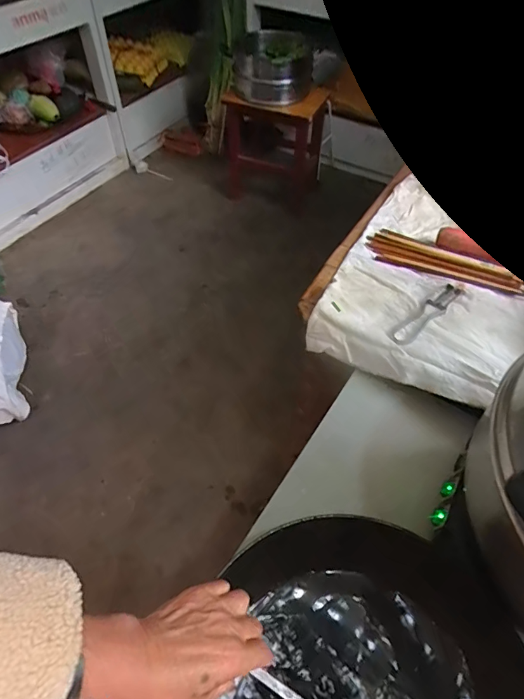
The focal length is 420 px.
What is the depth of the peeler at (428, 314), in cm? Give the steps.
Opposite edges: (395, 343), (459, 285)
Real span ≈ 13.0 cm
Span in pixels = √((459 − 395)² + (343 − 285)²) = 86 px
Distance from the camera = focal length × real span ÷ span in pixels = 420 × 13.0 ÷ 86 = 63.5 cm
